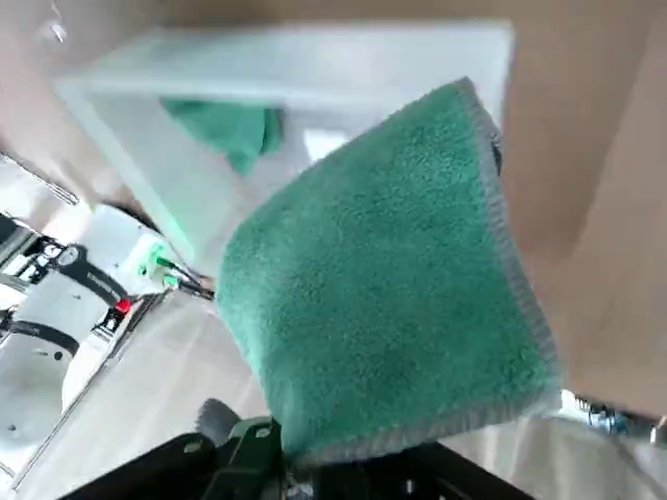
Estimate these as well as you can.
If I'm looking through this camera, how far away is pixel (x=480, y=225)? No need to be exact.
Approx. 10 centimeters
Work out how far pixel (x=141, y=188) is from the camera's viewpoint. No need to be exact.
Approx. 36 centimeters
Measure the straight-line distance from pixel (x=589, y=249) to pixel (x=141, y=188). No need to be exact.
Approx. 40 centimeters
